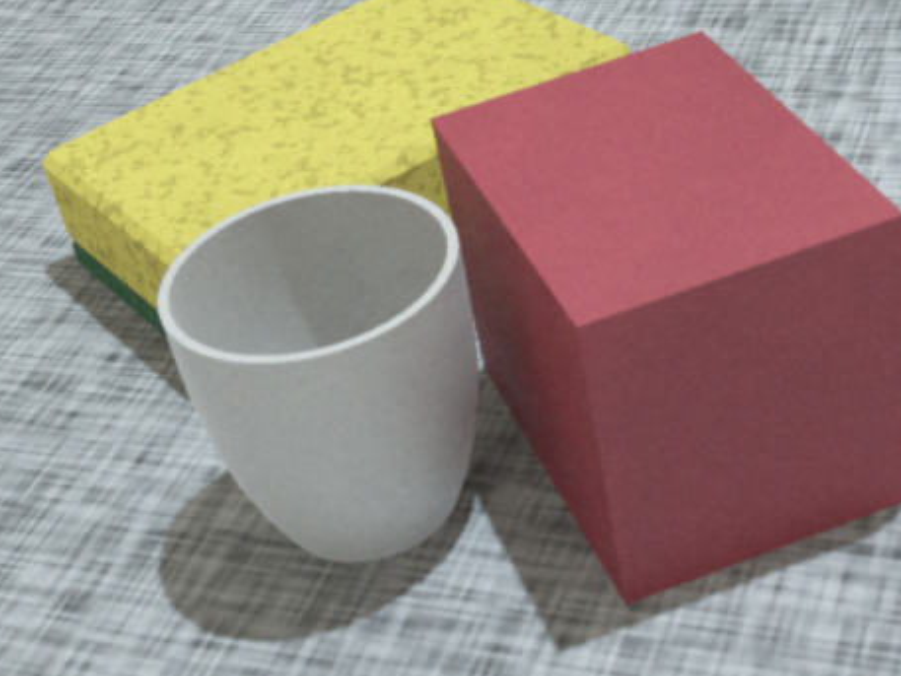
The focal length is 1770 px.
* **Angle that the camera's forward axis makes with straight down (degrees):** 55 deg
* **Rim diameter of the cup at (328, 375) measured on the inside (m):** 0.043 meters
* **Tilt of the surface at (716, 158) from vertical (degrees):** 90 deg
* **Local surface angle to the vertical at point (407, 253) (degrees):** 2 deg
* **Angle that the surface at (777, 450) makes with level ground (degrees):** 90 deg
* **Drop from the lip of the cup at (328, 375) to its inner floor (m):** 0.044 meters
